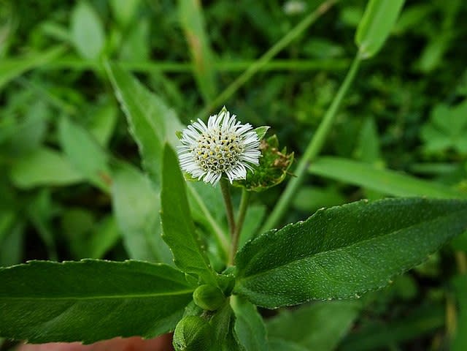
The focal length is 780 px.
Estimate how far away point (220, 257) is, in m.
0.100
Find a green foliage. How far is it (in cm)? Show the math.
Location: (181, 221)
Edge pixels: (165, 145), (206, 281)
Size in the image = √((206 − 165)² + (281 − 145)²) = 142 px
True size ≈ 1.4 cm
Distance = focal length × true size ÷ size in the image = 780 × 1.4 ÷ 142 = 7.7 cm
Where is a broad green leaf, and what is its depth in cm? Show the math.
Location: (155, 134)
Edge pixels: (108, 62), (225, 255)
Size in the image = √((225 − 108)² + (255 − 62)²) = 226 px
True size ≈ 3.0 cm
Distance = focal length × true size ÷ size in the image = 780 × 3.0 ÷ 226 = 10.4 cm
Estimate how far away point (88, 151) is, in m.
0.140
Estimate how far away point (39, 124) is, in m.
0.149
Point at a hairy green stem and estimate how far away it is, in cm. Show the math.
Location: (312, 148)
Edge pixels: (263, 232), (360, 58)
Size in the image = √((360 − 263)² + (232 − 58)²) = 199 px
True size ≈ 2.8 cm
Distance = focal length × true size ÷ size in the image = 780 × 2.8 ÷ 199 = 11.0 cm
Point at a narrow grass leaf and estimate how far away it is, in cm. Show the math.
Location: (380, 178)
Edge pixels: (311, 164), (466, 197)
Size in the image = √((466 − 311)² + (197 − 164)²) = 158 px
True size ≈ 2.3 cm
Distance = focal length × true size ÷ size in the image = 780 × 2.3 ÷ 158 = 11.4 cm
